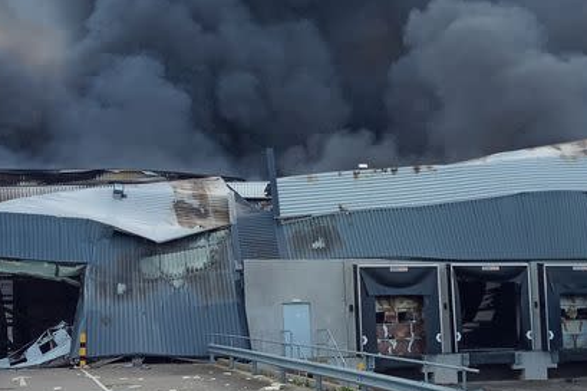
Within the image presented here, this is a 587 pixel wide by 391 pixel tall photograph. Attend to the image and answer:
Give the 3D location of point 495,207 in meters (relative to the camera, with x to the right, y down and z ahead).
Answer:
(7.38, 0.44, 33.25)

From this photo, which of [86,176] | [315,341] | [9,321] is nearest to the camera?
[315,341]

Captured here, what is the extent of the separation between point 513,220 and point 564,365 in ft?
19.5

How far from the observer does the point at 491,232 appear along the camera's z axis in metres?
32.9

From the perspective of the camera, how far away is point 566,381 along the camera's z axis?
3067 centimetres

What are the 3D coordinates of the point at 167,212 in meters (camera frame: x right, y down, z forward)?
(-5.15, 0.69, 37.50)

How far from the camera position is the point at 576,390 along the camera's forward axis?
2609 centimetres

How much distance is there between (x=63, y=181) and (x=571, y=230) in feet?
114

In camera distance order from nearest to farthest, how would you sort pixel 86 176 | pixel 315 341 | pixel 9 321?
pixel 315 341 < pixel 9 321 < pixel 86 176

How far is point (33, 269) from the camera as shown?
31.0m

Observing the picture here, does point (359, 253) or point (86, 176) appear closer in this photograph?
point (359, 253)

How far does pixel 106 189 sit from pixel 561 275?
62.9ft

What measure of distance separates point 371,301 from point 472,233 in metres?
4.95

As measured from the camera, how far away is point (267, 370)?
985 inches

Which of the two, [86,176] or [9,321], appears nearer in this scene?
[9,321]

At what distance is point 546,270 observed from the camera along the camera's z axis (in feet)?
107

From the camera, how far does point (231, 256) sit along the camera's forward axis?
3160cm

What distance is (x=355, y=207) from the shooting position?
33183 millimetres

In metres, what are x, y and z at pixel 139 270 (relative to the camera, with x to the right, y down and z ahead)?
(-5.29, 2.60, 31.52)

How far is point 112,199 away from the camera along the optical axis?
38.1m

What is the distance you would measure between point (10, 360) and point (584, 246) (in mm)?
21251

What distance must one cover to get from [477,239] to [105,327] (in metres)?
13.4

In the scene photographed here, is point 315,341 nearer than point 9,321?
Yes
